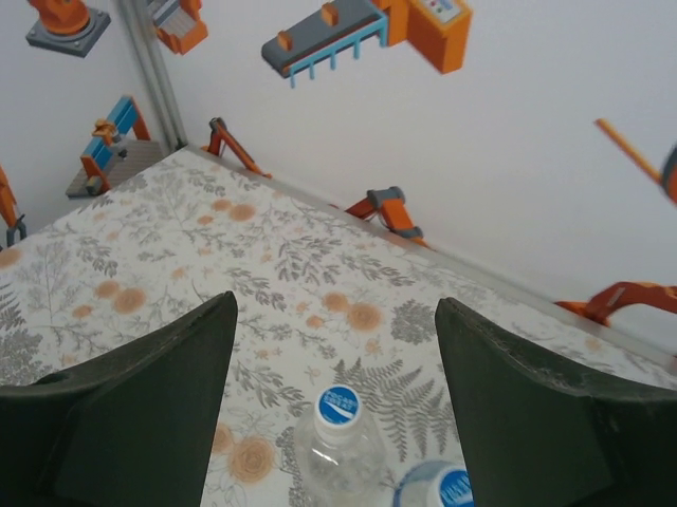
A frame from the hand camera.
Q1. Tell me how wide the white cap located at [336, 404] is.
A1. 28 mm

Q2. For the log: distance between the white cap located at [336, 404] and the bottle located at [340, 449]?
A2. 35 mm

